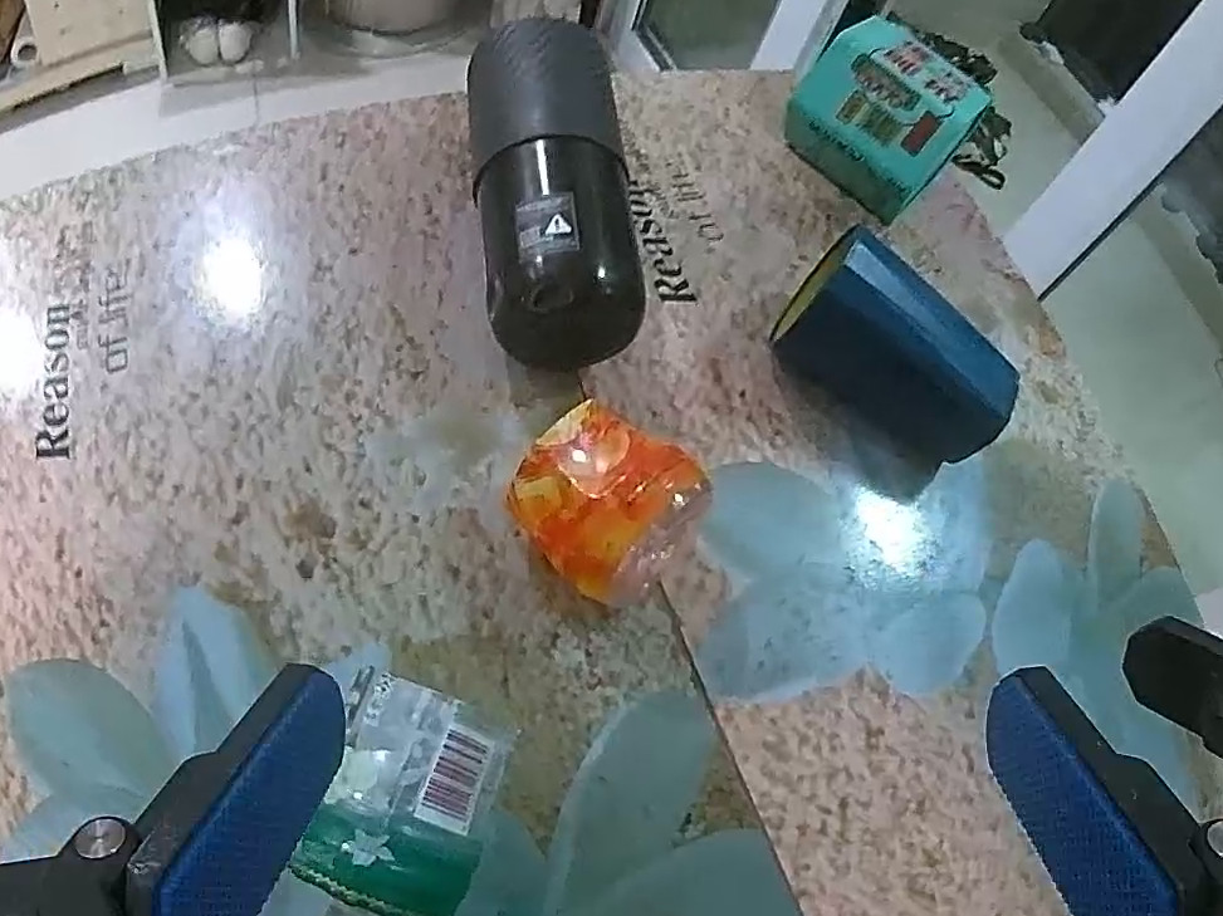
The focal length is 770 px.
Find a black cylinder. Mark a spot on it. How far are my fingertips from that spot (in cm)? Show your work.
Where the fingertips would meet: pixel (676, 654), depth ≈ 13.1 cm
Black cylinder: pixel (564, 278), depth ≈ 30.4 cm
Forward = object depth − fingertip depth = 30.4 − 13.1 = 17.3 cm
Right of the fingertips ≈ -4.5 cm
Down from the fingertips ≈ -10.5 cm
Total distance = √(forward² + right² + down²) = √(17.3² + (-4.5)² + (-10.5)²) = 20.7 cm
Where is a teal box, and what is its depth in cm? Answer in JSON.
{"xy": [879, 113], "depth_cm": 40.4}
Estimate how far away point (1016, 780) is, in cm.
10.0
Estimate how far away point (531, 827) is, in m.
0.27
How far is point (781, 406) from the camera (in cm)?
38.6
